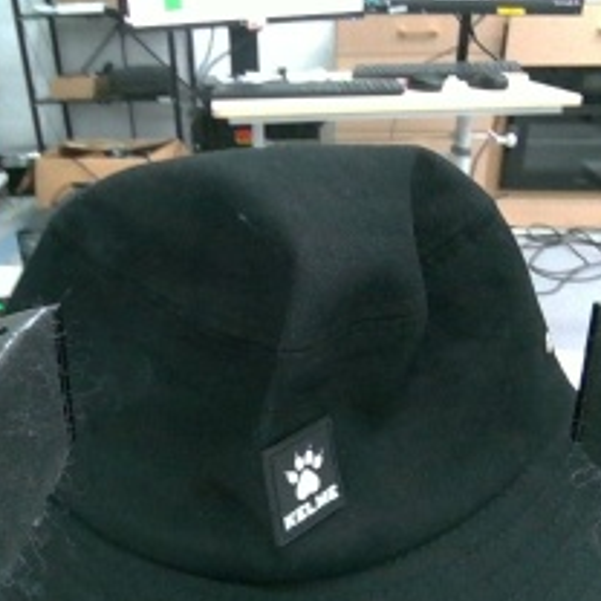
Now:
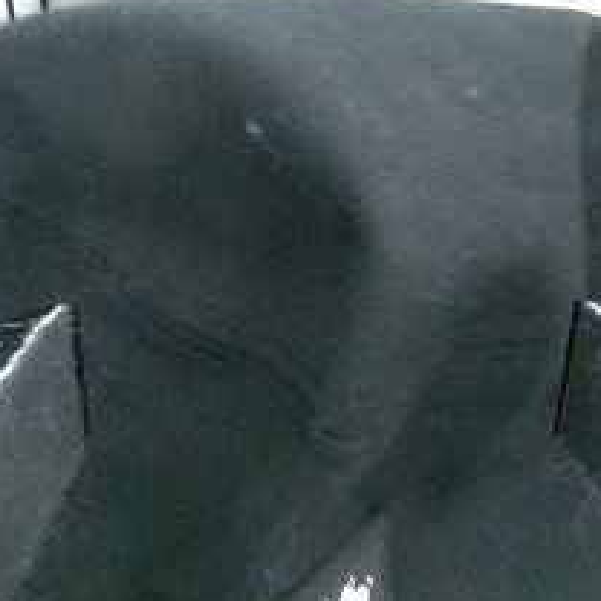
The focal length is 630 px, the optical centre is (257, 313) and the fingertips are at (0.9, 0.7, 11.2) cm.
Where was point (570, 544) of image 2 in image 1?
[458, 451]
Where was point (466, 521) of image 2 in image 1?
[388, 437]
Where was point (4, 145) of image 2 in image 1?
[109, 238]
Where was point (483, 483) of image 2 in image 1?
[396, 413]
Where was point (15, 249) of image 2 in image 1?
[112, 297]
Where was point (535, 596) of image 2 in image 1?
[440, 483]
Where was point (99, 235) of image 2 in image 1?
[161, 283]
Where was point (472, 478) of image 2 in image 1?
[387, 408]
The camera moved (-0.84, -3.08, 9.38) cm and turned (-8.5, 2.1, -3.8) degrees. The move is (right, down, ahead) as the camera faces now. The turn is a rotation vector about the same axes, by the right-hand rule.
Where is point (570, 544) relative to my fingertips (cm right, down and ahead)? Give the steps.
Same point in image 1: (458, 451)
Lens distortion: small
Corrected for the turn = (458, 451) rotated by (8.5, -2.1, 3.8) degrees = (422, 366)
Parallax in y = 366 − 544 = -178 px
Pixels from centre = 366 − 313 = 53 px
Depth = (focal length × move down − pixels from centre × move ahead) ÷ parallax = (630 × (-3.08) − 53 × 9.38) ÷ (-178) = (-1940.4 − 497.14) ÷ (-178) = -2437.54 ÷ (-178) = 13.7 cm
Right of the camera = (x − centre x) × depth ÷ focal length = (570 − 257) × 13.7 ÷ 630 = 6.8 cm
Down from the camera = (y − centre y) × depth ÷ focal length = (544 − 313) × 13.7 ÷ 630 = 5.0 cm
From the fingertips = (right, down, depth) − fingertips = (6.8, 5.0, 13.7) − (0.9, 0.7, 11.2) = (5.9, 4.3, 2.5) cm
Between the fingers? no
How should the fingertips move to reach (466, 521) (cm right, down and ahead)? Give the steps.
Same point in image 1: (388, 437)
Lens distortion: small
Corrected for the turn = (388, 437) rotated by (8.5, -2.1, 3.8) degrees = (357, 349)
Parallax in y = 349 − 521 = -172 px
Pixels from centre = 349 − 313 = 36 px
Depth = (focal length × move down − pixels from centre × move ahead) ÷ parallax = (630 × (-3.08) − 36 × 9.38) ÷ (-172) = (-1940.4 − 337.68) ÷ (-172) = -2278.08 ÷ (-172) = 13.2 cm
Right of the camera = (x − centre x) × depth ÷ focal length = (466 − 257) × 13.2 ÷ 630 = 4.4 cm
Down from the camera = (y − centre y) × depth ÷ focal length = (521 − 313) × 13.2 ÷ 630 = 4.4 cm
From the fingertips = (right, down, depth) − fingertips = (4.4, 4.4, 13.2) − (0.9, 0.7, 11.2) = (3.5, 3.7, 2.0) cm
Between the fingers? no
